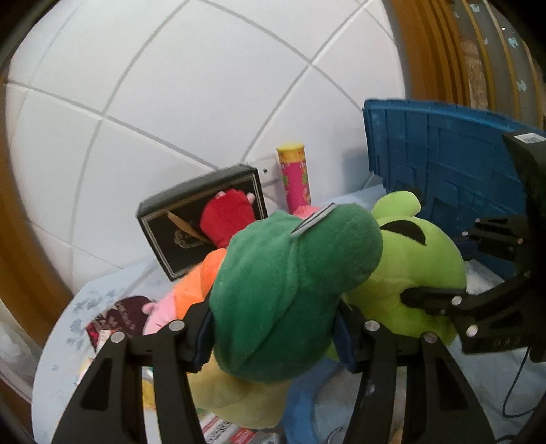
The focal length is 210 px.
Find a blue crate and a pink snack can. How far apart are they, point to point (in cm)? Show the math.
Blue crate: at (443, 154), depth ~ 26.8 cm
Pink snack can: at (297, 178), depth ~ 49.2 cm
Difference in the image plane ~ 25.5 cm
Depth difference = 49.2 - 26.8 = 22.4 cm
Total distance = sqrt(difference in the image plane**2 + depth difference**2) = sqrt(25.5**2 + 22.4**2) = 33.9 cm
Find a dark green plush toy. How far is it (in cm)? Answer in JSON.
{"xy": [290, 273], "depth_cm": 8.3}
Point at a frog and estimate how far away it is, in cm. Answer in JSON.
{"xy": [419, 266], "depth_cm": 11.2}
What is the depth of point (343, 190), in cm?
68.9
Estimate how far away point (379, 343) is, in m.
0.065
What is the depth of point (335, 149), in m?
0.612
